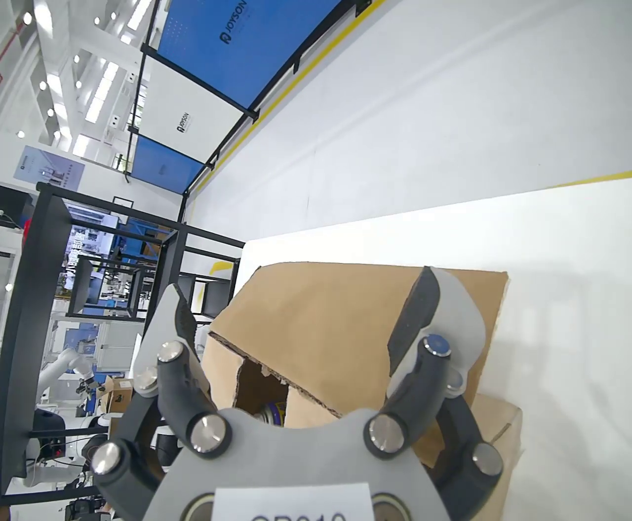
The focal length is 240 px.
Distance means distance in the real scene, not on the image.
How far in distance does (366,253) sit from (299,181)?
4.791 ft

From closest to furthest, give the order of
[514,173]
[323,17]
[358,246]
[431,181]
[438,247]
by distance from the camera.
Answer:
[438,247]
[358,246]
[514,173]
[431,181]
[323,17]

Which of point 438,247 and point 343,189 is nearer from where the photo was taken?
point 438,247

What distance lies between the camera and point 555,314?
0.18m

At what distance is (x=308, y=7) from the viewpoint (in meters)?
1.60

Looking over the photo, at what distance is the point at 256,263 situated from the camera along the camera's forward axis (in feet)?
2.02

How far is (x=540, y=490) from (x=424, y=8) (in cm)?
186.5

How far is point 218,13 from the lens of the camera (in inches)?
65.67

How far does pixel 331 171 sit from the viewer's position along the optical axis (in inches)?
56.51

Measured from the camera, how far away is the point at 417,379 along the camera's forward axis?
6.7cm

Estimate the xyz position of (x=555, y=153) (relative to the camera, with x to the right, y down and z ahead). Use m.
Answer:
(0.713, -0.312, 0.626)

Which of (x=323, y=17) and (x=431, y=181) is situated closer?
(x=431, y=181)

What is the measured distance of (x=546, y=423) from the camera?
169mm

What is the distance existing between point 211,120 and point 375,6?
6.429ft

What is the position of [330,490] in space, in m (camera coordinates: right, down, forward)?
(0.004, 0.045, 0.046)

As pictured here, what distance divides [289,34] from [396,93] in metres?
1.30

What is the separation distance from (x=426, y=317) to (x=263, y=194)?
2118 millimetres

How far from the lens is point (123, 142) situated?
3664 millimetres

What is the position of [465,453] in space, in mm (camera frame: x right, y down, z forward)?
(44, 54, 64)

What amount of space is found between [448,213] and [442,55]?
4.032 feet

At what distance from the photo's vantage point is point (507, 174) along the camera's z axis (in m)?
0.72

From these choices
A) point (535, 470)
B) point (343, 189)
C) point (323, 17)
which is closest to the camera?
point (535, 470)

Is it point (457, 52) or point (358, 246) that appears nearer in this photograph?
point (358, 246)
